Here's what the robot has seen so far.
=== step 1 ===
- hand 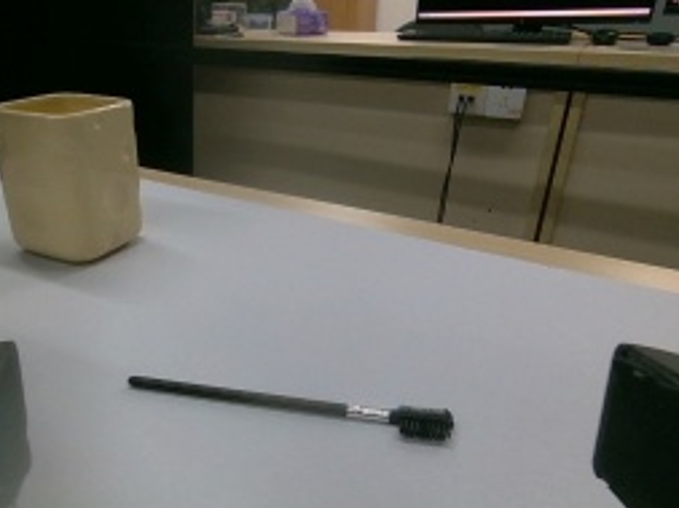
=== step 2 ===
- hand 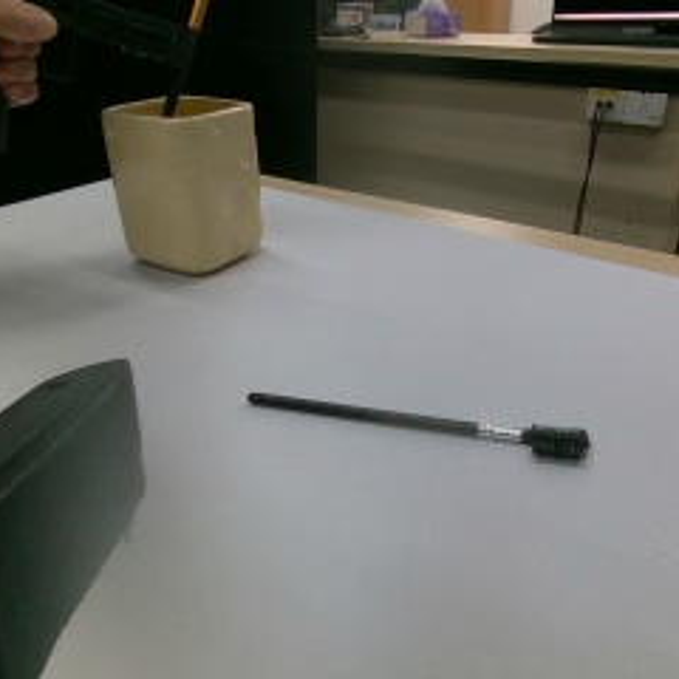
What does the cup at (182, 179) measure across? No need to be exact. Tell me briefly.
It's about 98 mm across.

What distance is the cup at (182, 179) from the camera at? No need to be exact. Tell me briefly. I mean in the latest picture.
It's 402 mm away.

